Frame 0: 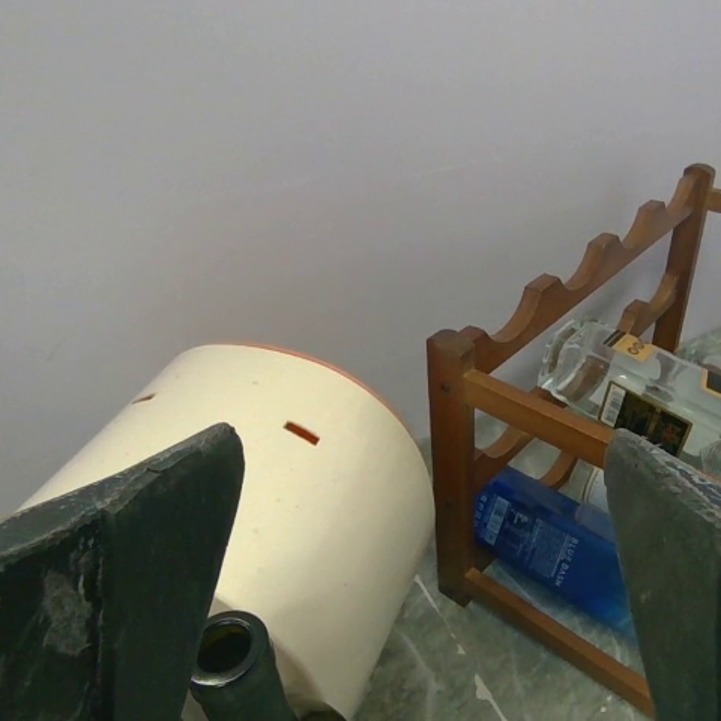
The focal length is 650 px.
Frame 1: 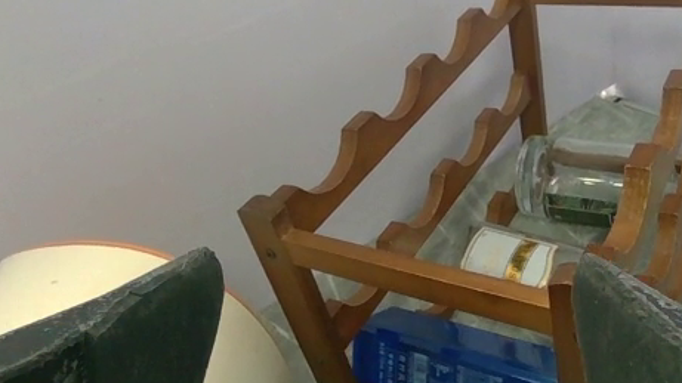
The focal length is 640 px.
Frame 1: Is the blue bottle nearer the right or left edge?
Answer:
Right.
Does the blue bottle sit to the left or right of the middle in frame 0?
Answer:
Right.
